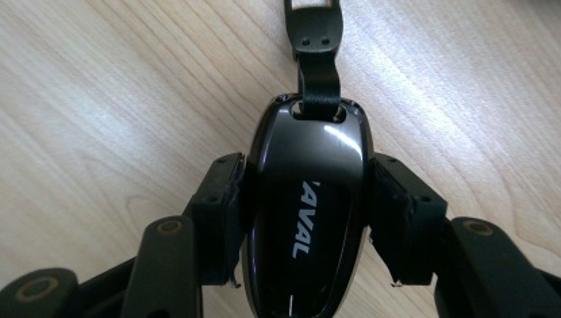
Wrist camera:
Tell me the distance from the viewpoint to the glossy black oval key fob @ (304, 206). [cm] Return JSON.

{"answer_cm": 8.3}

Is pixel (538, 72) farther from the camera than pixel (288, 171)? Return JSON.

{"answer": true}

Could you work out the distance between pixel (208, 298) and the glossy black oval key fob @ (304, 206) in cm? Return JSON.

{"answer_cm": 10.5}

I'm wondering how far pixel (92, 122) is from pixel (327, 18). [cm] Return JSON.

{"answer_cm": 11.7}

